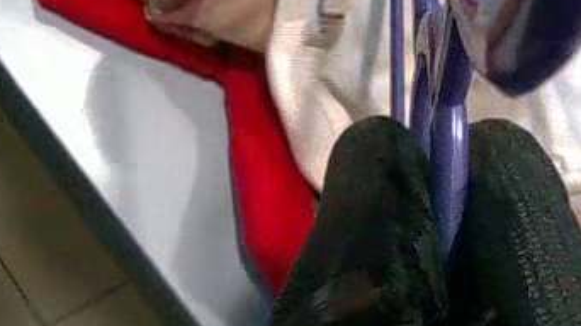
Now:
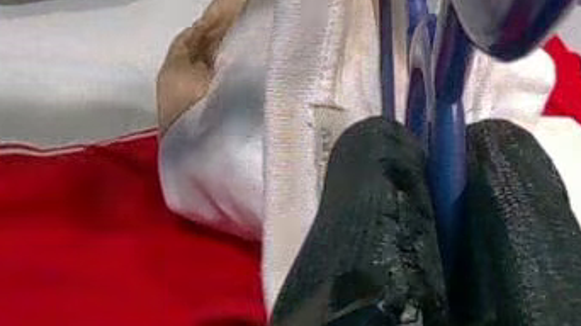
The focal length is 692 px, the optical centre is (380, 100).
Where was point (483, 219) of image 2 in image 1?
on the gripper
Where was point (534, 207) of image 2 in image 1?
on the gripper
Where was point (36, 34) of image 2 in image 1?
out of view
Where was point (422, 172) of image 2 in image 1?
on the gripper
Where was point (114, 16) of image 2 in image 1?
out of view
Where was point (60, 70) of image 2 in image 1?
out of view
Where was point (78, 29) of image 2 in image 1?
out of view
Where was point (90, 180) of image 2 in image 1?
out of view
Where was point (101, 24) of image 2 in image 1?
out of view
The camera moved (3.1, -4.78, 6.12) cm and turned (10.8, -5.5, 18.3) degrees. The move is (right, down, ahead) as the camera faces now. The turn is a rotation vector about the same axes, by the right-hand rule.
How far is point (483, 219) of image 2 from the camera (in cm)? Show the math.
Same point in image 1: it moves with the camera, so can't triangulate
Depth ~ 7.2 cm
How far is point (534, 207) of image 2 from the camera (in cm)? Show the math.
Same point in image 1: it moves with the camera, so can't triangulate
Depth ~ 7.2 cm
